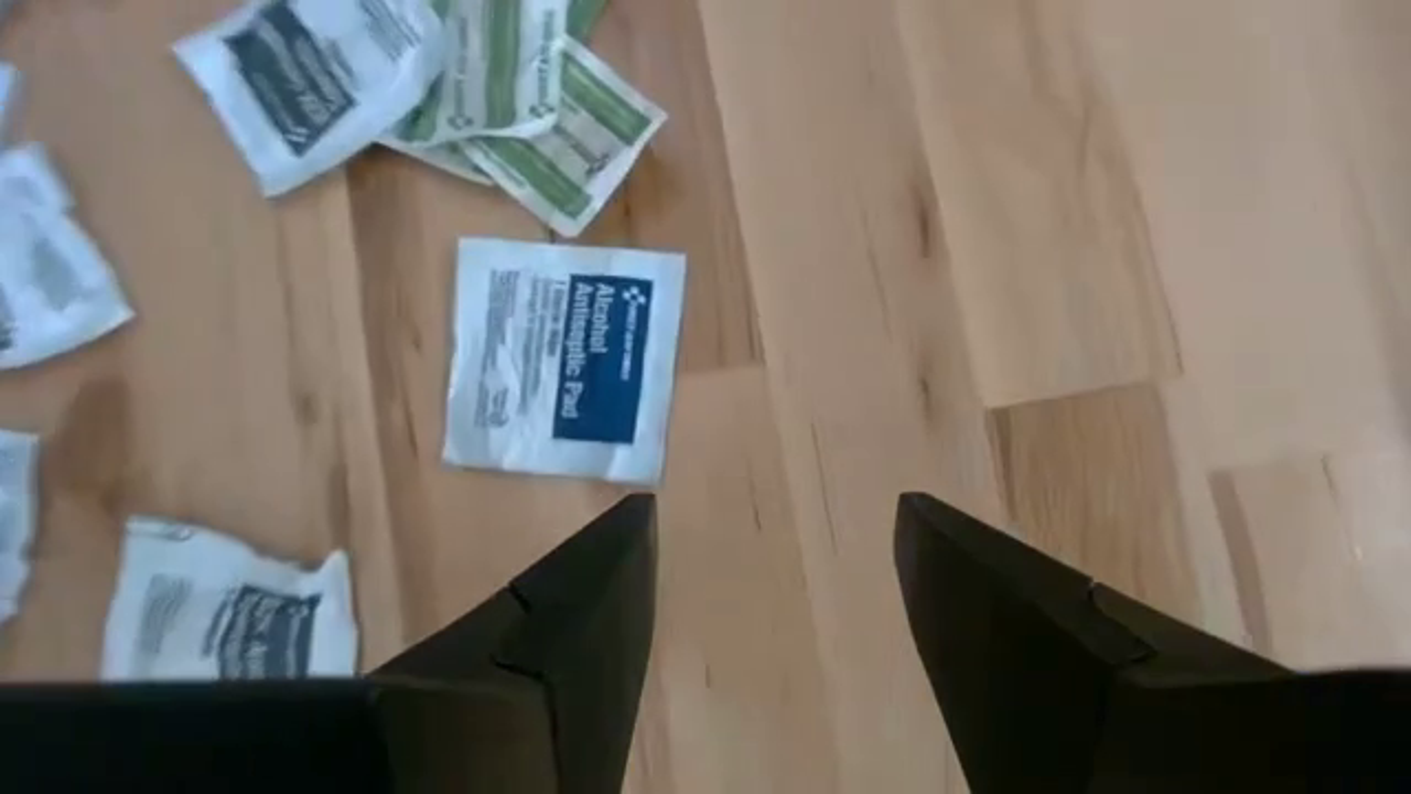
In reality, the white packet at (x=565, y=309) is 4.8 cm wide.
